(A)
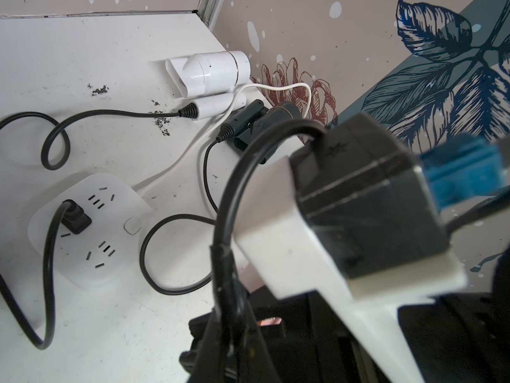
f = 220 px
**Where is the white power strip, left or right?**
Left

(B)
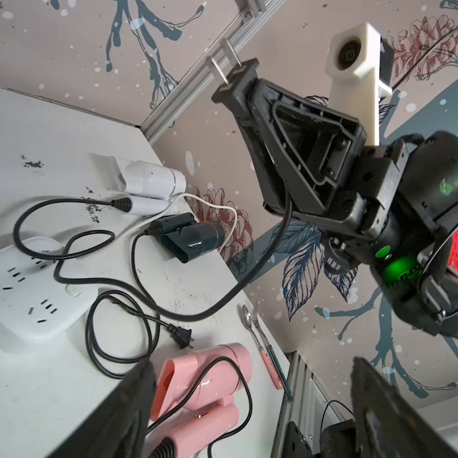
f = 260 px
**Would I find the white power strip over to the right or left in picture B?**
Left

